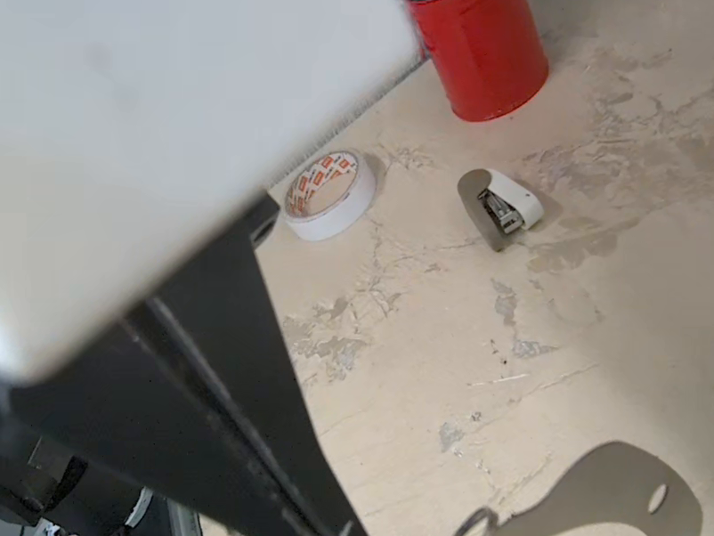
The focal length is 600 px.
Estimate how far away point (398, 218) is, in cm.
51.5
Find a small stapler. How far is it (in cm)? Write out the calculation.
Position in the image: (502, 204)
Edge pixels: (473, 170), (519, 229)
Size in pixels = sqrt((519 - 473)^2 + (229 - 170)^2) = 75 px
Actual size: about 5.8 cm
Distance from the camera = focal length * actual size / size in pixels = 600 * 5.8 / 75 = 46.4 cm
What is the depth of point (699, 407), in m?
0.304
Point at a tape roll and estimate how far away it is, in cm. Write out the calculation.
Position in the image: (329, 196)
Edge pixels: (291, 228), (366, 163)
Size in pixels = sqrt((366 - 291)^2 + (228 - 163)^2) = 99 px
Actual size: about 8.8 cm
Distance from the camera = focal length * actual size / size in pixels = 600 * 8.8 / 99 = 53.3 cm
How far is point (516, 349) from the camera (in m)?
0.379
